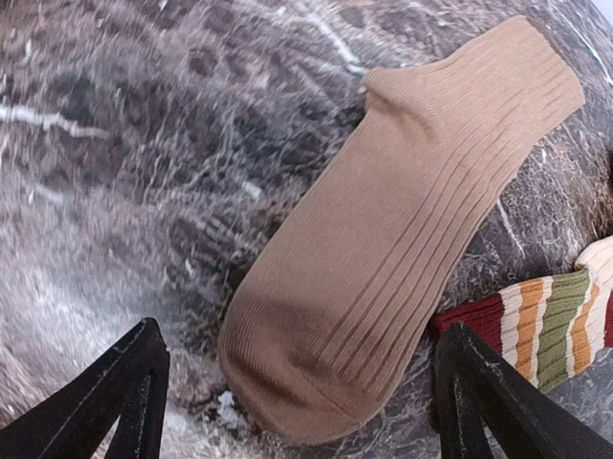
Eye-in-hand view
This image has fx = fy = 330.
Prompt: Give the straight-line distance between the striped sock at [543, 322] and the tool tip. (in m)
Response: ~0.153 m

Prompt: In 3D, how far are the fingertips from the tan sock at [330, 310] in m?
Response: ~0.054 m

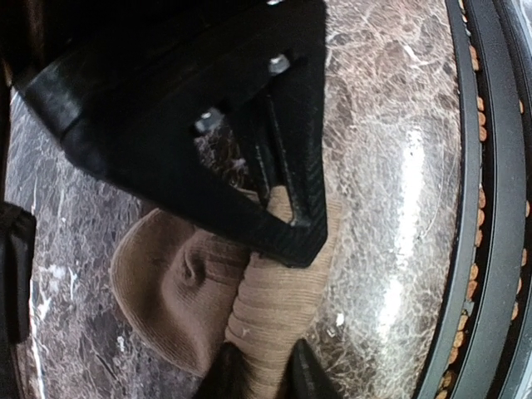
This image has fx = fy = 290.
Prompt: Give the straight-line distance between the tan sock at [279, 297] and the tool tip. (in m)
Response: ~0.022 m

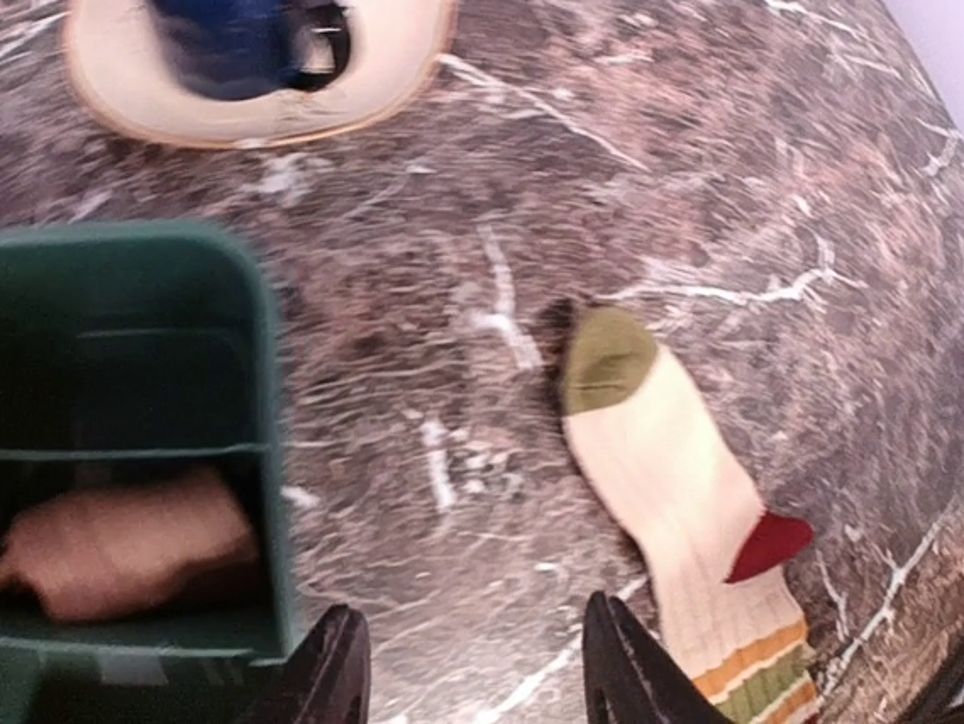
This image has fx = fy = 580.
Prompt: Give the straight-line distance between the green tray at [107, 350] and the tool tip. (in m)
Response: ~0.193 m

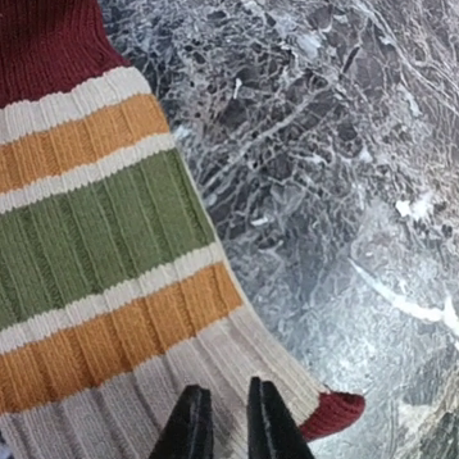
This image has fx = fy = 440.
Prompt: Give the straight-line distance between the striped sock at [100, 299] and the tool tip. (in m)
Response: ~0.046 m

